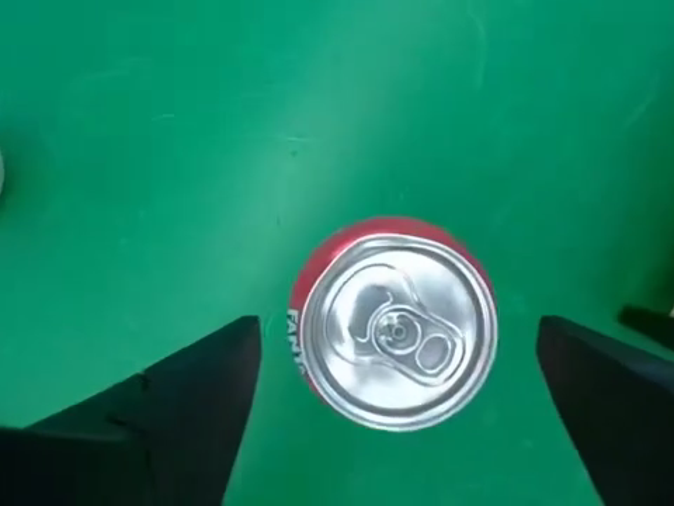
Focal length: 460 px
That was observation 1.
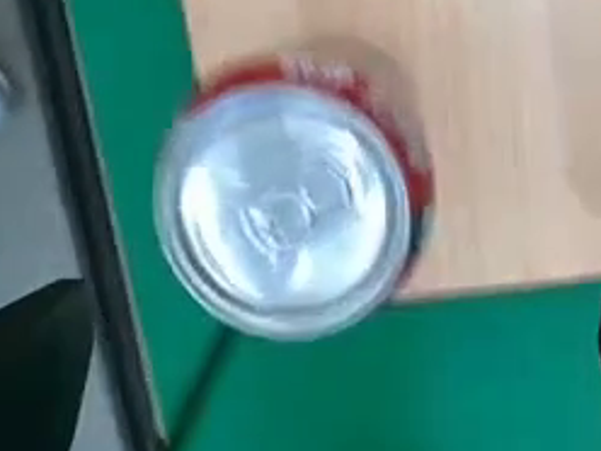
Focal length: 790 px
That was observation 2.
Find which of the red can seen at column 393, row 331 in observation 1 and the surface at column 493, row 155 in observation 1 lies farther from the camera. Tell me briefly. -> The surface at column 493, row 155 in observation 1 is the farther one.
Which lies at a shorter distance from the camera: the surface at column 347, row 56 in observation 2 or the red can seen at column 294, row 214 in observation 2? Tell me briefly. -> The nearer one is the red can seen at column 294, row 214 in observation 2.
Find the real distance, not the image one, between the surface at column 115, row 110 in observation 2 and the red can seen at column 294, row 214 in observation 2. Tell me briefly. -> My estimate is 19.0 centimetres.
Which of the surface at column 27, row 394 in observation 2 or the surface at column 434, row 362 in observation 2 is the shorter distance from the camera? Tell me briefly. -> That's the surface at column 27, row 394 in observation 2.
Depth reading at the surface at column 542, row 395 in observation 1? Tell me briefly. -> 24.0 centimetres from the camera.
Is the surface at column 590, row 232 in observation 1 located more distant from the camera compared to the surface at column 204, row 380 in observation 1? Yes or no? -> yes
